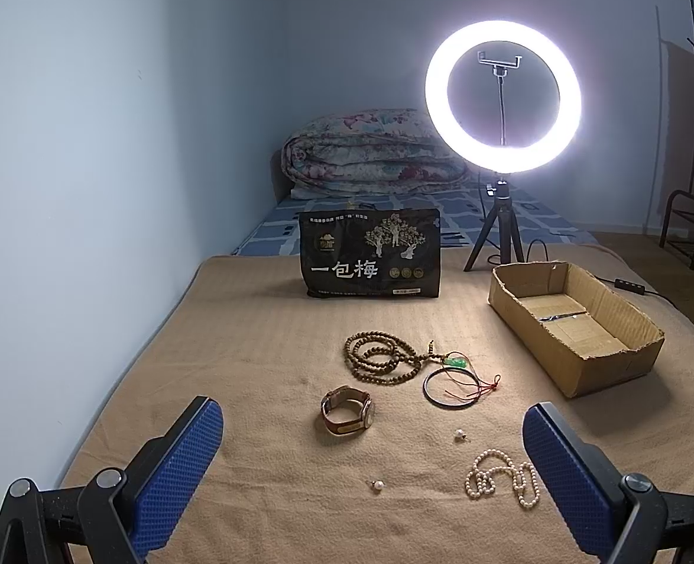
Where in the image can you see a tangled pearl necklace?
[483, 480]

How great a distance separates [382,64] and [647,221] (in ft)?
6.290

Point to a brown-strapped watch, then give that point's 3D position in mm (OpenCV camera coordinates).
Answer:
(347, 409), at (0, 144, 397)

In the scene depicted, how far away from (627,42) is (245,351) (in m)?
2.430

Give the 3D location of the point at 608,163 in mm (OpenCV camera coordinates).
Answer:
(1515, -721, 1654)

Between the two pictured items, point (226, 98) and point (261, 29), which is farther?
point (261, 29)

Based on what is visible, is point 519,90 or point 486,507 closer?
point 486,507

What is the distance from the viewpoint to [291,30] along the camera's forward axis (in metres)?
1.462

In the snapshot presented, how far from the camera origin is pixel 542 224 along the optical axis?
0.998 metres

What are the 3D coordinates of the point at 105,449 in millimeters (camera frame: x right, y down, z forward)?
(-295, 195, 334)

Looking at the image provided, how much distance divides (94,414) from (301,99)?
65.06 inches

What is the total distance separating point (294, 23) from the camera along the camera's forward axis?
1.446 meters

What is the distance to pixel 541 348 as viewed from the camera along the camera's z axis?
0.410 meters

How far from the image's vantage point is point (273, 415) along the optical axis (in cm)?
39.4

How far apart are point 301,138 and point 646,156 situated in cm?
203.5

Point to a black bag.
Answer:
(371, 254)

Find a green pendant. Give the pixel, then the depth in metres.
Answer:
[455,362], 0.453 metres

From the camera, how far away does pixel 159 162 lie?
595mm

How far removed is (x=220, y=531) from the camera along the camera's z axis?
260 mm

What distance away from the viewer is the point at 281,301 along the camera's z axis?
0.633 m
